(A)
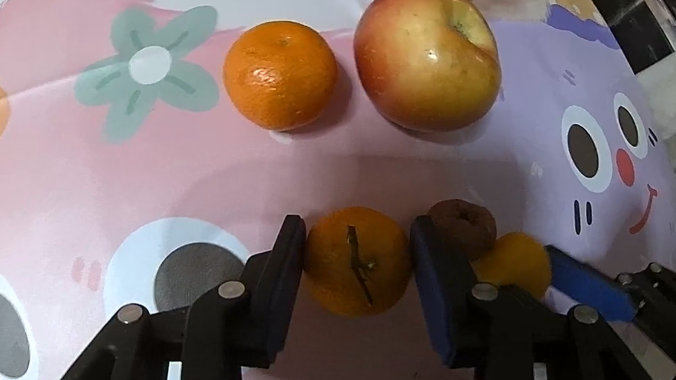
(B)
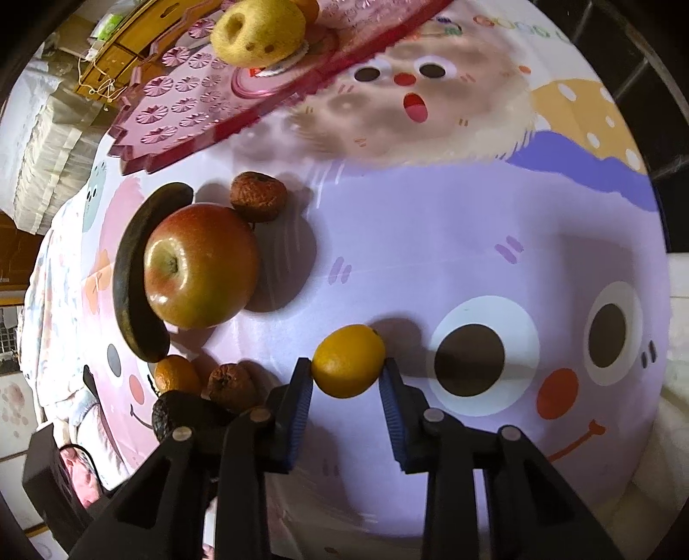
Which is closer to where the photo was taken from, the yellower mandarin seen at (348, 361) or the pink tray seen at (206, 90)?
yellower mandarin
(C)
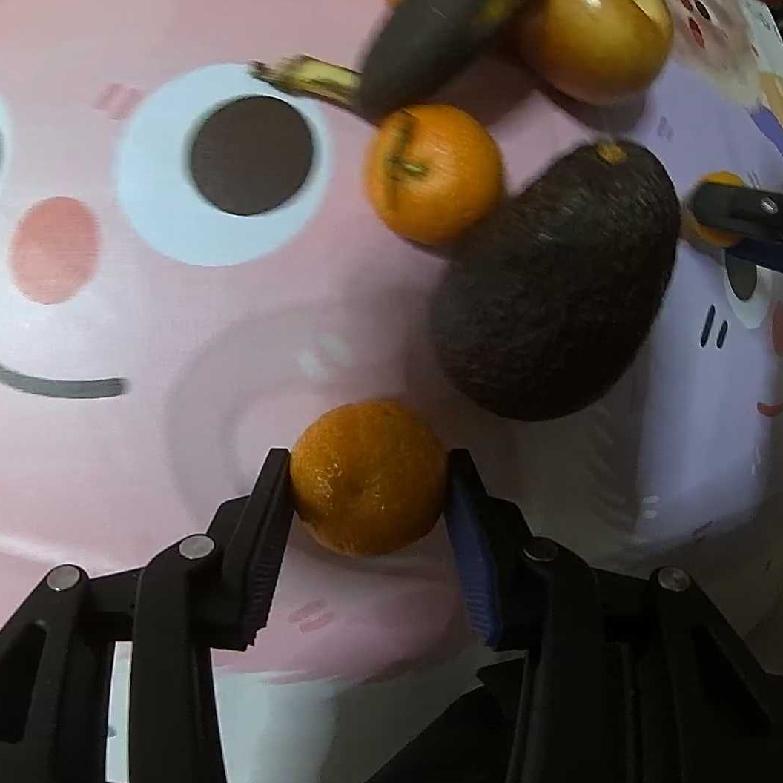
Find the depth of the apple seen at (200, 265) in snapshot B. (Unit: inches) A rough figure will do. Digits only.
4
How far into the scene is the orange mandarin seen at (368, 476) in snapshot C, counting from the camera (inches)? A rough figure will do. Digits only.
4
